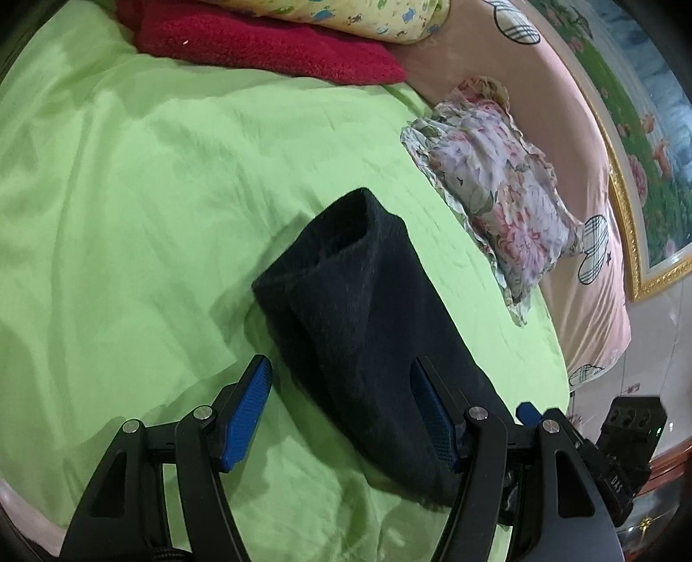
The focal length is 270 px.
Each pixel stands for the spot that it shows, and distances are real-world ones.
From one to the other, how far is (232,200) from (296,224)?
48 mm

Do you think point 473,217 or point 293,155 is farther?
point 473,217

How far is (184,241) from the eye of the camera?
0.405 feet

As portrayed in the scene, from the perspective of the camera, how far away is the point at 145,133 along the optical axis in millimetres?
115

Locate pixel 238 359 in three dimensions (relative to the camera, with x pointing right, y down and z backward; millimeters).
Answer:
(-52, 35, -125)

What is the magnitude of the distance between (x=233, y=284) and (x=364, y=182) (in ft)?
0.586

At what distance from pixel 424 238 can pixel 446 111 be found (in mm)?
328

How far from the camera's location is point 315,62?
0.802ft

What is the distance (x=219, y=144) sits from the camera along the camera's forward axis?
0.152m

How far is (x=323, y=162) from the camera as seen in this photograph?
0.221m

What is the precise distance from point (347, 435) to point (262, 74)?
0.337m

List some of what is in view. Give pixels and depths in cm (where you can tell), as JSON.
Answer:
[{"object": "green bed sheet", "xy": [130, 194], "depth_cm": 10.5}, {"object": "floral pillow", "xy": [498, 185], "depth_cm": 38.9}, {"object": "pink headboard", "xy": [562, 129]}]

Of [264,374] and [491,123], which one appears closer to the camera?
[264,374]

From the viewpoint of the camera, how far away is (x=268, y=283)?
0.446 feet

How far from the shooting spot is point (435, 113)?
41.8cm

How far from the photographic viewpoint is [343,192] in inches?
8.89

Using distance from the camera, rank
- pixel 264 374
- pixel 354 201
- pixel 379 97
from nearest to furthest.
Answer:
pixel 264 374 → pixel 354 201 → pixel 379 97

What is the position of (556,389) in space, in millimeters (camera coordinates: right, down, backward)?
(694, 322, -596)
